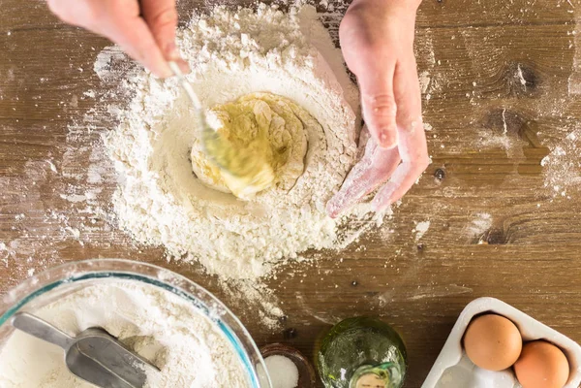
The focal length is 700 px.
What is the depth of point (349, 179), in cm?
56.0
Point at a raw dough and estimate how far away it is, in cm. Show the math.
Position in the image: (260, 137)
Endpoints: (194, 170), (312, 116)
Span in the image = √((312 - 194)² + (170 - 116)²) = 130 px
Real span ≈ 10.5 cm
Depth = focal length × real span / span in the image = 700 × 10.5 / 130 = 56.5 cm
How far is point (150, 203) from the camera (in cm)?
56.6
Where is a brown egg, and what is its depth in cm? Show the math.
Position in the image: (493, 342)
Endpoints: (466, 329), (518, 355)
Span in the image = √((518 - 466)² + (355 - 329)²) = 58 px
Real span ≈ 4.5 cm
Depth = focal length × real span / span in the image = 700 × 4.5 / 58 = 54.3 cm
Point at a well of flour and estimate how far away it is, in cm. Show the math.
Position in the image: (206, 194)
Endpoints: (177, 256), (313, 8)
Span in the image = √((313 - 177)² + (256 - 8)²) = 283 px
Real span ≈ 22.8 cm
Depth = focal length × real span / span in the image = 700 × 22.8 / 283 = 56.4 cm
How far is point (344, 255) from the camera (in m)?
0.581
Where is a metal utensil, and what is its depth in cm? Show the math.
Position in the image: (225, 148)
Endpoints: (168, 62), (259, 185)
Span in the image = √((259 - 168)² + (185 - 62)²) = 153 px
Real span ≈ 11.7 cm
Depth = focal length × real span / span in the image = 700 × 11.7 / 153 = 53.5 cm
